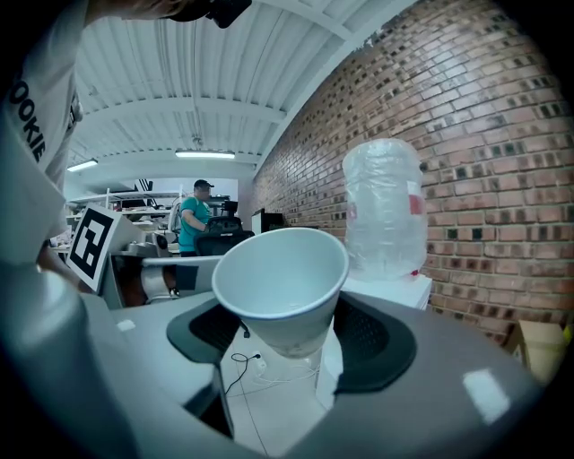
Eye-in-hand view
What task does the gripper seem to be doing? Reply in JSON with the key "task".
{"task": "holding a cup"}
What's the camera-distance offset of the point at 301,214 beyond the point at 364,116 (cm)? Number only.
74.5
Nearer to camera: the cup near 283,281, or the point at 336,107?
cup near 283,281
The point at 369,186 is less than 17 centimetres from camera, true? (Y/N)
N.
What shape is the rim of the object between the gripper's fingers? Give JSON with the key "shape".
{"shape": "round"}
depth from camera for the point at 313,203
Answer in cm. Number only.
120.1
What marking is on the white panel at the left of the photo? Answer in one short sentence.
It has a black and white square marker pattern on it.
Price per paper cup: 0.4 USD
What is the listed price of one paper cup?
0.4 USD
